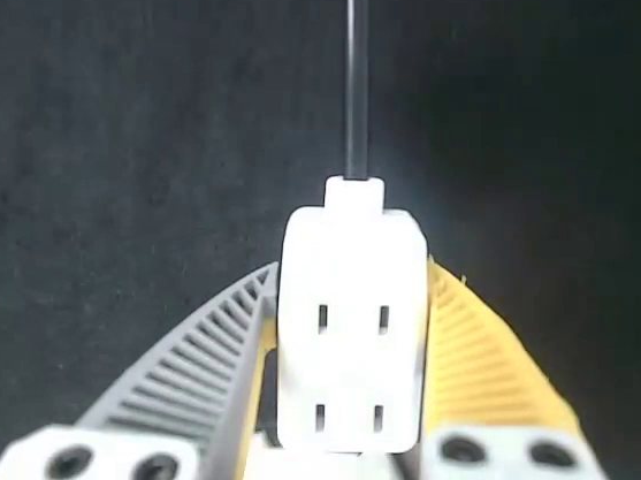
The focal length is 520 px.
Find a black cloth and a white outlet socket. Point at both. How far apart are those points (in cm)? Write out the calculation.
Black cloth: pixel (107, 101), depth: about 18.7 cm
White outlet socket: pixel (350, 325), depth: about 11.6 cm
Offset in the image plane: about 10.4 cm
Depth offset = 18.7 - 11.6 = 7.1 cm
Total distance = sqrt(offset in the image plane^2 + depth offset^2) = sqrt(10.4^2 + 7.1^2) = 12.6 cm
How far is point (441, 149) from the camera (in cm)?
19.2
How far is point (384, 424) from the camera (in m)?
0.120
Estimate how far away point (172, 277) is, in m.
0.210
